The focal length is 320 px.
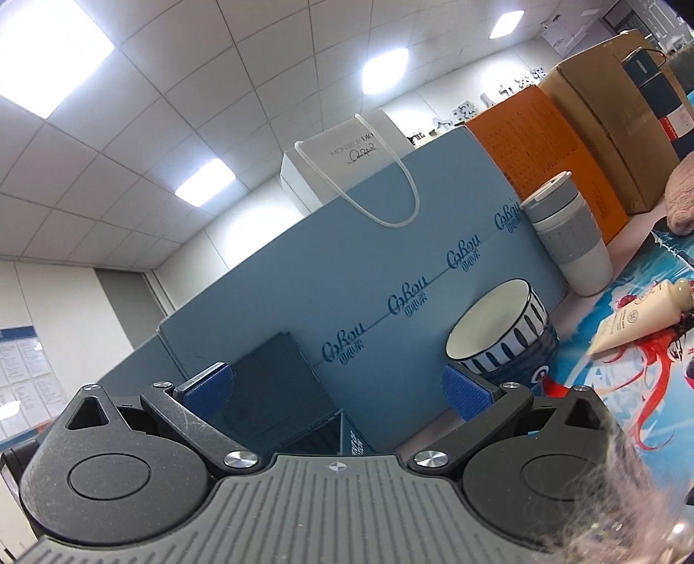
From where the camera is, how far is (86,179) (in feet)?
5.759

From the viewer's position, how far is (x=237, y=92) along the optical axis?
2.105 m

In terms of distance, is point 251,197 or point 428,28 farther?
point 251,197

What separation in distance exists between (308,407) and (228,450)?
243 mm

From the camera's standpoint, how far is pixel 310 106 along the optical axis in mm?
2933

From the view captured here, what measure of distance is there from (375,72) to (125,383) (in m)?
3.611

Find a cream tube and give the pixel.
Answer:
(638, 317)

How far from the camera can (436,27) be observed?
249.5cm

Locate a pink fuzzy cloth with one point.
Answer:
(681, 200)

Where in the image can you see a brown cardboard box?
(607, 100)

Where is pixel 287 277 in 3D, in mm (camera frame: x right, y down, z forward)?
(-48, -12, 332)

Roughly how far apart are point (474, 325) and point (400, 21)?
10.282 ft

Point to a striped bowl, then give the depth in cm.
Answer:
[503,334], 23.6 cm

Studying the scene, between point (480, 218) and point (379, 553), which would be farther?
point (480, 218)

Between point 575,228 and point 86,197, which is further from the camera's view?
point 86,197

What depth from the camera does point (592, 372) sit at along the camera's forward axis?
20.4 centimetres

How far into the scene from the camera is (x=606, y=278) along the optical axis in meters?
0.285

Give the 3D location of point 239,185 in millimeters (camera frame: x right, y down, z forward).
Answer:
(-1134, -1233, 3623)

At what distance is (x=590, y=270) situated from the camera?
29.1cm

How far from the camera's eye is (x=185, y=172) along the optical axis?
2654mm

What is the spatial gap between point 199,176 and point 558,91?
3.123 metres

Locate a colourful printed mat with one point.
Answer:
(607,373)

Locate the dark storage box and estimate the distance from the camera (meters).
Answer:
(278,386), 0.302 meters
